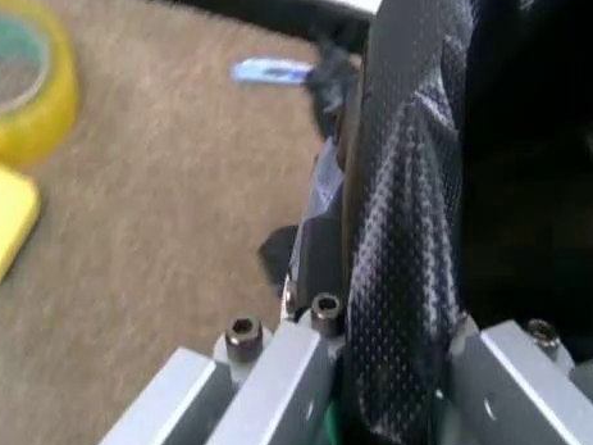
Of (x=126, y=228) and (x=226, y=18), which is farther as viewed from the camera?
(x=226, y=18)

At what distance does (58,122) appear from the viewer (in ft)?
1.27

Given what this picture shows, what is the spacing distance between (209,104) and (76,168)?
138mm

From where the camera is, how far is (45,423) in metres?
0.33

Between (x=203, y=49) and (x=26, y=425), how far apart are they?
31.7cm

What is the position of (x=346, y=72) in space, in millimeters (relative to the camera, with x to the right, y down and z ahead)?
(62, -138, 503)

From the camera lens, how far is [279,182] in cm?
44.8

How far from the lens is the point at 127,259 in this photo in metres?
0.38

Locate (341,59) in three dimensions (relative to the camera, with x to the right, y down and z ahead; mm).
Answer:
(57, -152, 510)

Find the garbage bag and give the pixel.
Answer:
(534, 154)

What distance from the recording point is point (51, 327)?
349 mm

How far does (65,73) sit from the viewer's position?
384 millimetres

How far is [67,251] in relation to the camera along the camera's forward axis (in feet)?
1.22

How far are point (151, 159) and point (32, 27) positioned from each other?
0.437 ft

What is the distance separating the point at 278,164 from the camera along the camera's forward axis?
1.493ft

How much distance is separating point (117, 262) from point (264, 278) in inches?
5.17
